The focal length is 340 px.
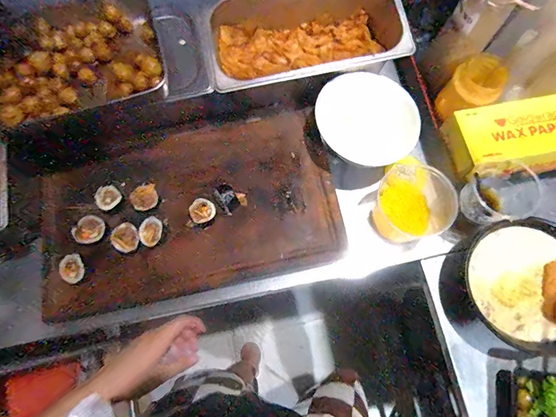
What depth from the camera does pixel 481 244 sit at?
529 mm

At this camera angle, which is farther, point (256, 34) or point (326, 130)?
point (256, 34)

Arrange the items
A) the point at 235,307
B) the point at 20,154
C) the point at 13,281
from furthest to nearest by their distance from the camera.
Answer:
the point at 235,307, the point at 13,281, the point at 20,154

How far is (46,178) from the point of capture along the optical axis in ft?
1.776

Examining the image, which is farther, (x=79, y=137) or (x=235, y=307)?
(x=235, y=307)

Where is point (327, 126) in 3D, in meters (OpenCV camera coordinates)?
(0.081, -0.134, 0.553)

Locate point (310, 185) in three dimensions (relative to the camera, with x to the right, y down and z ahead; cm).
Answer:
(5.7, -3.9, 59.0)

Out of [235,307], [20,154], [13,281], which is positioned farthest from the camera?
[235,307]

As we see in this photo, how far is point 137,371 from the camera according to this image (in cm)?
40.4

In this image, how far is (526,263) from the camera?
1.681 ft

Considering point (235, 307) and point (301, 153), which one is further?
point (235, 307)

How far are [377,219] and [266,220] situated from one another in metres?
0.195

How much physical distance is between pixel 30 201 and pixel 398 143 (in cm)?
61.2

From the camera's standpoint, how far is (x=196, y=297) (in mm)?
564

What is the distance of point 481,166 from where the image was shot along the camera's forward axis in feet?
1.671

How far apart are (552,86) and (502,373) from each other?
47.5 centimetres

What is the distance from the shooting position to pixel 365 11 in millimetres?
632

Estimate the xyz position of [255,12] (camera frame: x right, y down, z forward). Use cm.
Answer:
(-4.0, -34.9, 60.0)

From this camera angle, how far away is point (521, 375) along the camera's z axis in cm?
51.0

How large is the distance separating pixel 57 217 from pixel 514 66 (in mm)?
806

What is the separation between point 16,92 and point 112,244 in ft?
0.840

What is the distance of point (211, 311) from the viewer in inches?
46.61

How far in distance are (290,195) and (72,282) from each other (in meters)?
0.378
